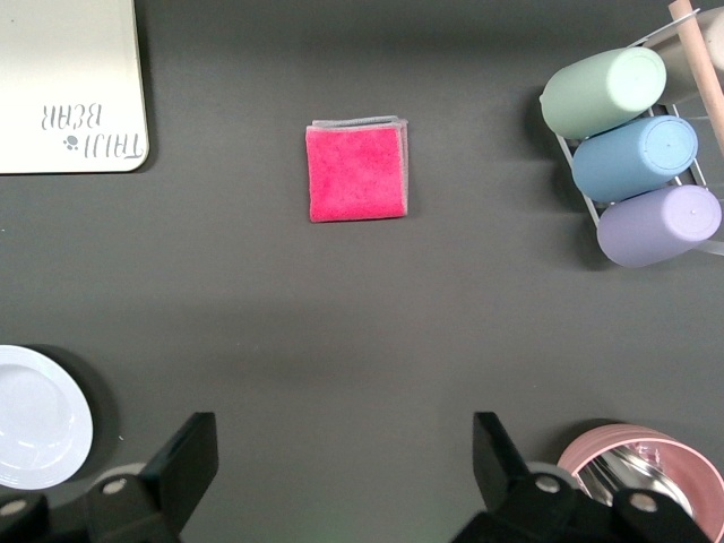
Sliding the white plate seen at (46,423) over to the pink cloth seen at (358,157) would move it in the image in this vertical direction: up.
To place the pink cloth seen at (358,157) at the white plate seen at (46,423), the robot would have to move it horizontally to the left in the image.
